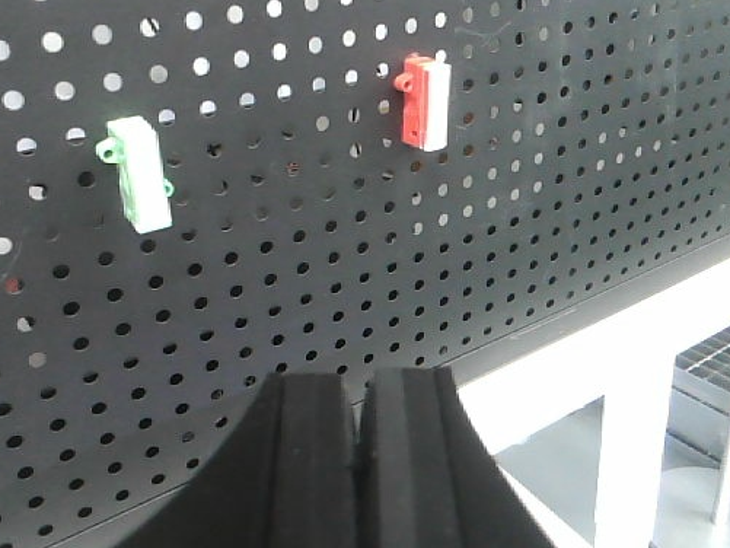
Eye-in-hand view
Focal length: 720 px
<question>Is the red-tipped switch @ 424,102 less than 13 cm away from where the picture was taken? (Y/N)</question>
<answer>N</answer>
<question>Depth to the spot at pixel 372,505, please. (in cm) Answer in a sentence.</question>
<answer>In camera coordinates, the spot at pixel 372,505 has a depth of 8.1 cm.</answer>
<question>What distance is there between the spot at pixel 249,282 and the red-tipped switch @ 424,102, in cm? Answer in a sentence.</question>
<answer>The distance separating the spot at pixel 249,282 and the red-tipped switch @ 424,102 is roughly 10.8 cm.</answer>
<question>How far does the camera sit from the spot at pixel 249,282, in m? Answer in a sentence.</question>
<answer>The spot at pixel 249,282 sits 0.310 m from the camera.</answer>
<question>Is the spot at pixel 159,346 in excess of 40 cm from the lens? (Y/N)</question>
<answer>N</answer>
